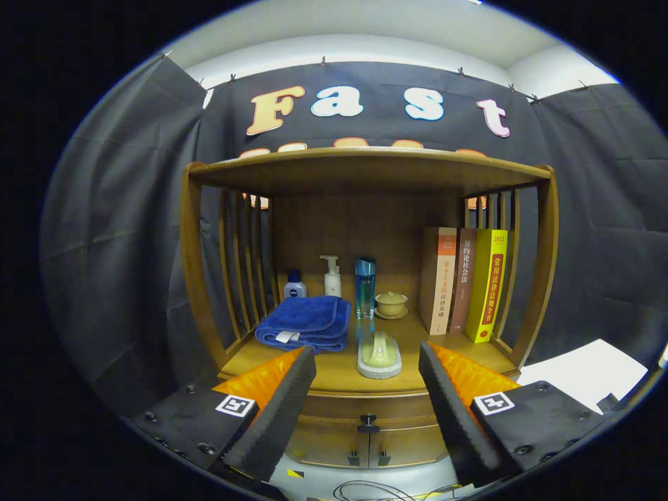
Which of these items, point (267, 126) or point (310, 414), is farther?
point (267, 126)

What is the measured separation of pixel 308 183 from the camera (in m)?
0.43

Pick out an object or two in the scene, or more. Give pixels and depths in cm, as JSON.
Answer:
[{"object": "countertop", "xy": [332, 372], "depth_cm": 34.7}, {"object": "closed drawer", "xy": [366, 407], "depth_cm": 28.0}, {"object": "wooden cabinet", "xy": [543, 278], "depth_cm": 23.7}, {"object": "scrub brush", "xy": [379, 353], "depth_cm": 33.8}]

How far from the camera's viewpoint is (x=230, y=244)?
0.45m

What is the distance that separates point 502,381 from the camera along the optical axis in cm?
6.7

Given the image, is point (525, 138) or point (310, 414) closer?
point (310, 414)

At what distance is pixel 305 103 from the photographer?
33.66 inches

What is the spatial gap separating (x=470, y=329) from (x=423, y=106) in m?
1.06

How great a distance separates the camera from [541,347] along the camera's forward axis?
0.83 m

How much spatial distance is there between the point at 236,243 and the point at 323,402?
37.4 centimetres

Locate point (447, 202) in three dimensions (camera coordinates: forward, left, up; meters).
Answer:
(0.580, -0.317, 0.161)

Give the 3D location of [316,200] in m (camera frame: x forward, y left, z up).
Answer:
(0.620, 0.052, 0.160)

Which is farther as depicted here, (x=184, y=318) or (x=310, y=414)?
(x=184, y=318)

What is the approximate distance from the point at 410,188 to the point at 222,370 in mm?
585

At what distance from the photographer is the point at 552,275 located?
22.3 cm

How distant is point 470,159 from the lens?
0.793 feet

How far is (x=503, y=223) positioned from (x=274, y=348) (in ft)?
1.83

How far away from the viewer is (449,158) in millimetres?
247
